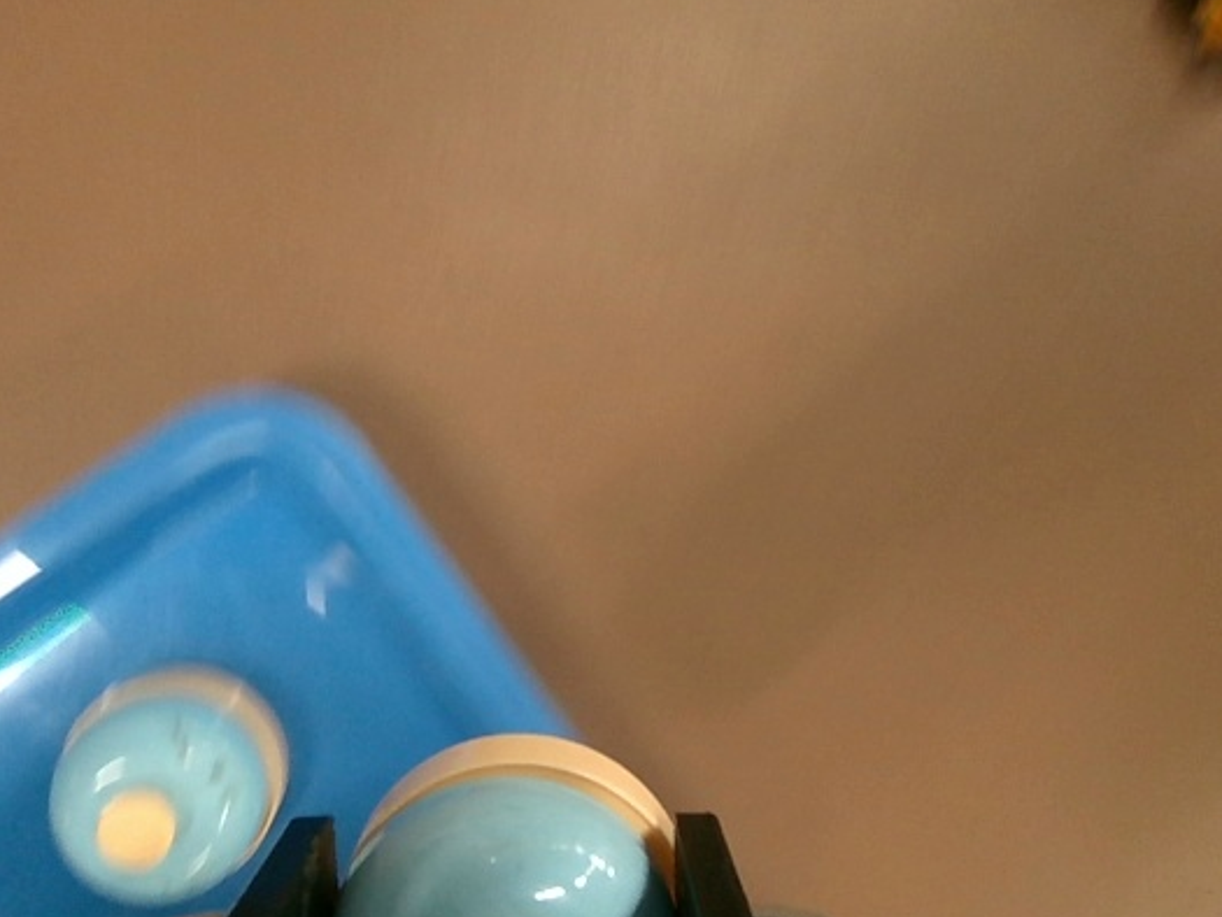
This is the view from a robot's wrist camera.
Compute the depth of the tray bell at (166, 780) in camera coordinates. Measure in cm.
~23.6 centimeters.
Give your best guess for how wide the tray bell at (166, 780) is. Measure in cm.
~6.1 centimeters.
